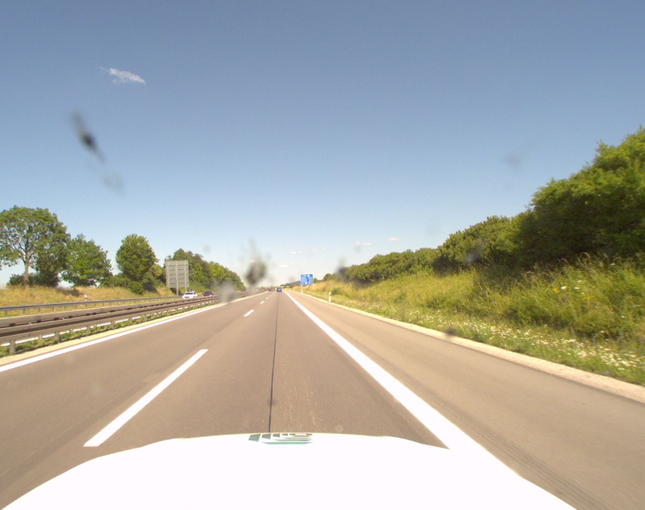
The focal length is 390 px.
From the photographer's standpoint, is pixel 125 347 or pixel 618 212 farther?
pixel 618 212

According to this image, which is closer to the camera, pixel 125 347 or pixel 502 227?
pixel 125 347

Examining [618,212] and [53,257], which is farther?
[53,257]

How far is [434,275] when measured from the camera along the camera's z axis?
28832 millimetres

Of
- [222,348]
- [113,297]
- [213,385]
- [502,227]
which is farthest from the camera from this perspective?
[113,297]

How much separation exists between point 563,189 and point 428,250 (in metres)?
21.5

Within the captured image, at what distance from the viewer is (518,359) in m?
8.40

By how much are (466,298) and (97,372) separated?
51.0 ft

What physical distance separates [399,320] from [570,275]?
7.34 m

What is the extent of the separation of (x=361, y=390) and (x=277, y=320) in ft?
40.7

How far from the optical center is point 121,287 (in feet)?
227

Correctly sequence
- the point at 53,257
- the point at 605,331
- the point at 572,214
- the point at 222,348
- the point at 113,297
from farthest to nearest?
the point at 113,297
the point at 53,257
the point at 572,214
the point at 605,331
the point at 222,348

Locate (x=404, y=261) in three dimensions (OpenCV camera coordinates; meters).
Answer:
(7.31, 0.66, 37.57)

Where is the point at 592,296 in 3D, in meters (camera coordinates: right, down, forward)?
(7.22, 1.17, 11.62)

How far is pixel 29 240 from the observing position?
3619 centimetres

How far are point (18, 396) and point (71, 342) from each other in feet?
21.6

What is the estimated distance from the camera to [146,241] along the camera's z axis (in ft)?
211

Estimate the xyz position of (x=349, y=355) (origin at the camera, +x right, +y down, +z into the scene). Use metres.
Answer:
(0.55, 2.22, 8.72)

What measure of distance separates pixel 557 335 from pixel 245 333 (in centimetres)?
911

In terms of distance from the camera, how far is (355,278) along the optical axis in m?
50.1

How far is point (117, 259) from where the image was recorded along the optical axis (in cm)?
6134

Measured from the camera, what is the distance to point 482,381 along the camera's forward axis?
641cm

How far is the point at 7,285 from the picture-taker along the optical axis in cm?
3946
